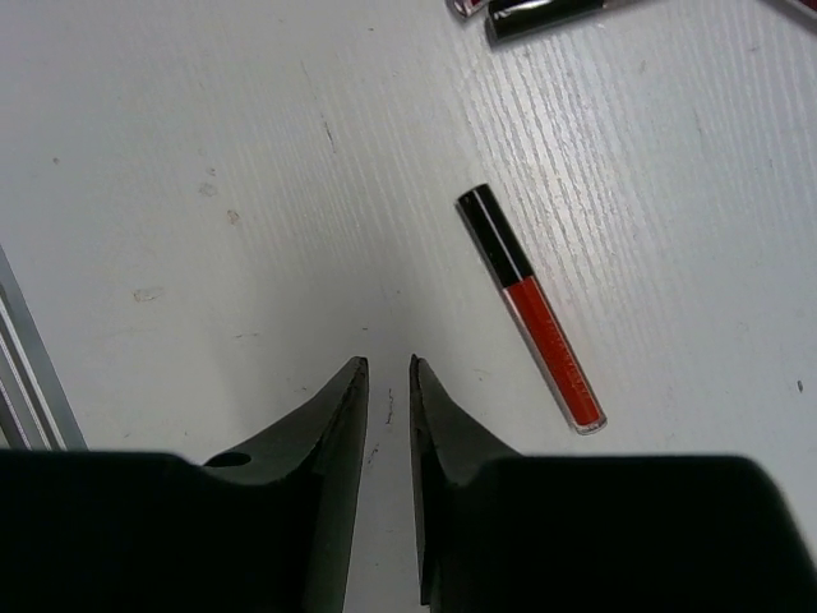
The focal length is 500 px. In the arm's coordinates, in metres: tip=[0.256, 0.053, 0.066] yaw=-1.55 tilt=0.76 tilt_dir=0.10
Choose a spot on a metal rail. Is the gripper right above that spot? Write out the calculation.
Metal rail: at (26, 383)
Spot straight below the gripper: (404, 337)
Offset right in the image ≈ -0.177 m
Offset up in the image ≈ -0.027 m
Image right, in the arm's axes = (cos(yaw), sin(yaw)) = (cos(-1.55), sin(-1.55)) = (0.021, -1.000)
Image up, in the arm's axes = (-sin(yaw), cos(yaw)) = (1.000, 0.021)
Move = offset right * image right + offset up * image up = -0.177 * (0.021, -1.000) + (-0.027) * (1.000, 0.021) = (-0.031, 0.176) m
New position = tip + move = (0.256, 0.053) + (-0.031, 0.176) = (0.225, 0.229) m
Length of the move = sqrt((-0.031)^2 + 0.176^2) = 0.179 m
Lined up (within 0.02 m)? 0.179 >= 0.02, so no
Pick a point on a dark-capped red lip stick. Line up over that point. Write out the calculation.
Dark-capped red lip stick: at (536, 313)
Spot straight below the gripper: (404, 337)
Offset right in the image ≈ 0.051 m
Offset up in the image ≈ 0.011 m
Image right, in the arm's axes = (cos(yaw), sin(yaw)) = (cos(-1.55), sin(-1.55)) = (0.021, -1.000)
Image up, in the arm's axes = (-sin(yaw), cos(yaw)) = (1.000, 0.021)
Move = offset right * image right + offset up * image up = 0.051 * (0.021, -1.000) + 0.011 * (1.000, 0.021) = (0.012, -0.051) m
New position = tip + move = (0.256, 0.053) + (0.012, -0.051) = (0.268, 0.002) m
Length of the move = sqrt(0.012^2 + (-0.051)^2) = 0.052 m
Already lined up (within 0.02 m)? 0.052 >= 0.02, so no
